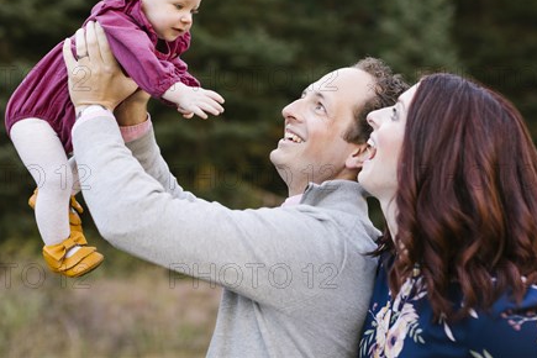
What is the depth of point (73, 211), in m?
2.912
